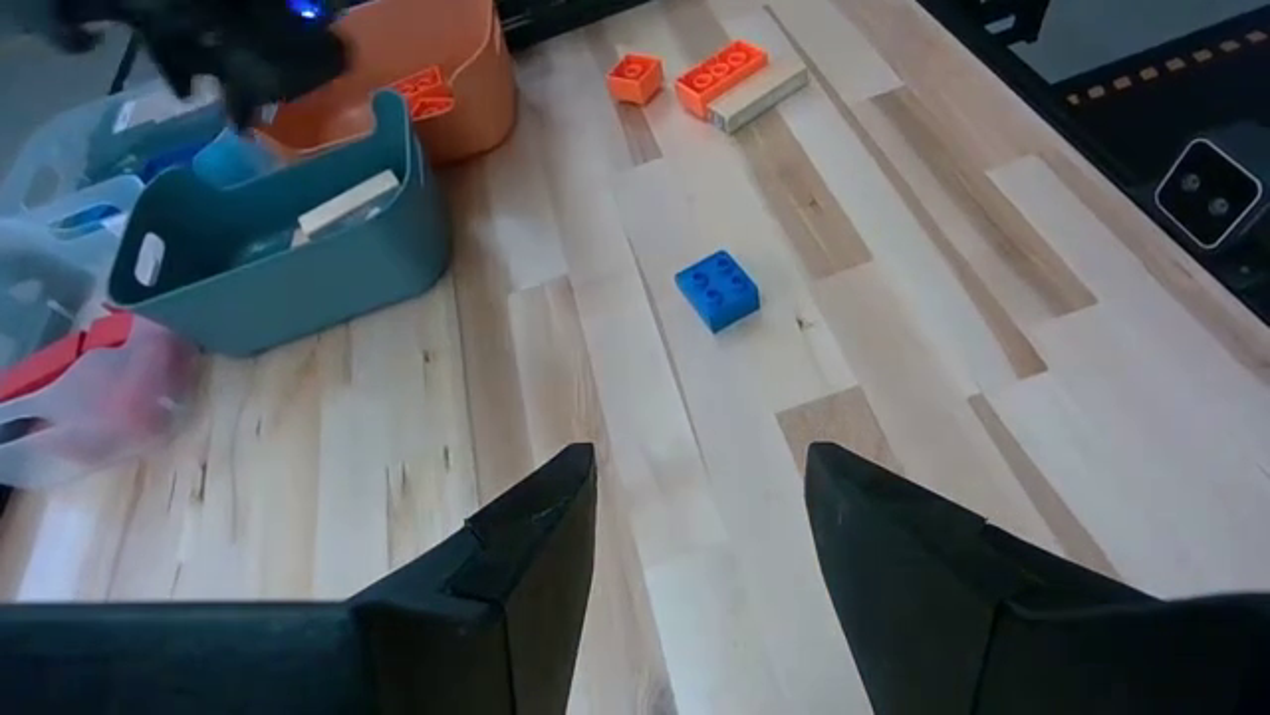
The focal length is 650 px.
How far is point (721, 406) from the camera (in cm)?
34.8
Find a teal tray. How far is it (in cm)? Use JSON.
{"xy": [245, 290], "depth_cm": 38.9}
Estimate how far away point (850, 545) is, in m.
0.088
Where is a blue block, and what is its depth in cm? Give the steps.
Position in the image: (717, 286)
Edges: (699, 263), (741, 318)
Apparent span = √((741 − 699)² + (318 − 263)²) = 69 px
Physical span ≈ 4.2 cm
Depth = focal length × physical span ÷ apparent span = 650 × 4.2 ÷ 69 = 39.6 cm
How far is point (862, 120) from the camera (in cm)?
44.7
